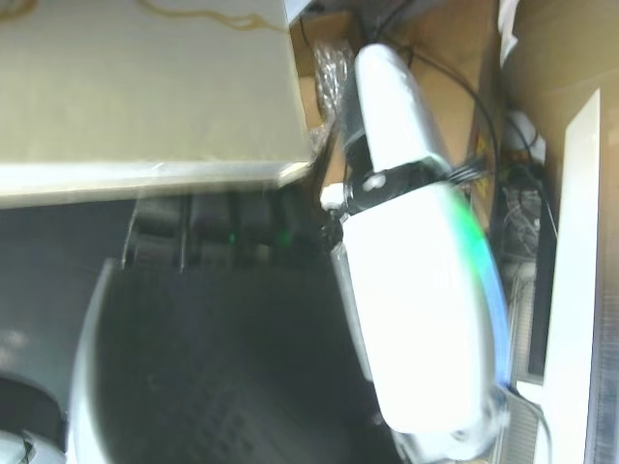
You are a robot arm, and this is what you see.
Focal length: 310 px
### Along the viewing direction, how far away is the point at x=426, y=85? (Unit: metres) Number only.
0.565

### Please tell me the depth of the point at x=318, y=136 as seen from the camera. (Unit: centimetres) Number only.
76.6

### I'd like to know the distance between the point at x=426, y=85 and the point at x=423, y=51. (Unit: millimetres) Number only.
93

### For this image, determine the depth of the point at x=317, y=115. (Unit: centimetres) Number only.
71.9

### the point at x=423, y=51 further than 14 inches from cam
Yes.

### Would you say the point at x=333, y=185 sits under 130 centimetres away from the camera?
Yes.

